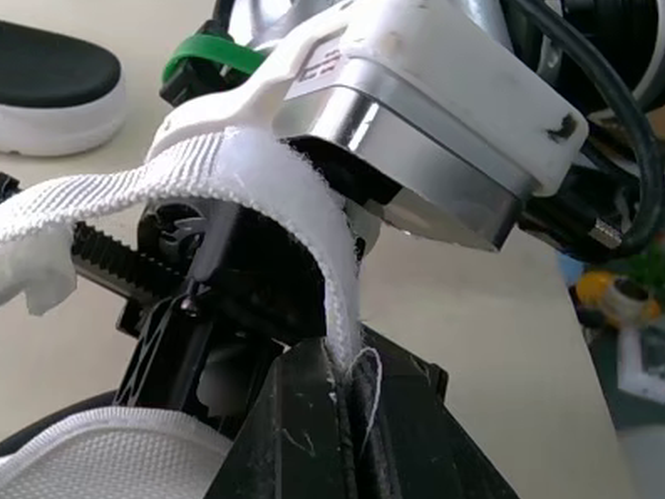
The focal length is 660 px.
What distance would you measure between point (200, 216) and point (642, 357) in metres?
1.148

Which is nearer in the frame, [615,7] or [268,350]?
[268,350]

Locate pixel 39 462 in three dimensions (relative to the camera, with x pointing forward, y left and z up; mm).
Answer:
(94, 44, -32)

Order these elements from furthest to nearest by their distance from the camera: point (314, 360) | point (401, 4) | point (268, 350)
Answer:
point (268, 350) > point (401, 4) > point (314, 360)

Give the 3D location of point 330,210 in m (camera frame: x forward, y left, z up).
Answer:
(0.103, 0.000, 0.006)

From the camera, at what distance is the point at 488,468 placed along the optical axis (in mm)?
66

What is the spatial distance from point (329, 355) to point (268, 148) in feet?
0.106

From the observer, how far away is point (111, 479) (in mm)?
95

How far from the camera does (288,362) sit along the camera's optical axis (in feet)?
0.275

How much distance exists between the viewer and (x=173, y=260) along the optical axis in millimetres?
160

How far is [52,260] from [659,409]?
44.83 inches

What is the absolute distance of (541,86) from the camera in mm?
115

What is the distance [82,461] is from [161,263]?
2.77 inches

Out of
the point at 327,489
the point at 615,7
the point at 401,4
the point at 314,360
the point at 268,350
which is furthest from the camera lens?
the point at 615,7

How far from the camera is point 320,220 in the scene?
96 mm

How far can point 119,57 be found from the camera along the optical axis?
1.165 ft

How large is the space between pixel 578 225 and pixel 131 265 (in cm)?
9.9

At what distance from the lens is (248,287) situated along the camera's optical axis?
139 mm

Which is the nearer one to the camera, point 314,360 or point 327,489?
point 327,489

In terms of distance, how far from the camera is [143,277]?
15.6 cm

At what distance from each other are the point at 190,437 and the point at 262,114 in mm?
63

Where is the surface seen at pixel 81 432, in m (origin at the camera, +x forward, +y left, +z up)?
(0.100, 0.040, -0.029)
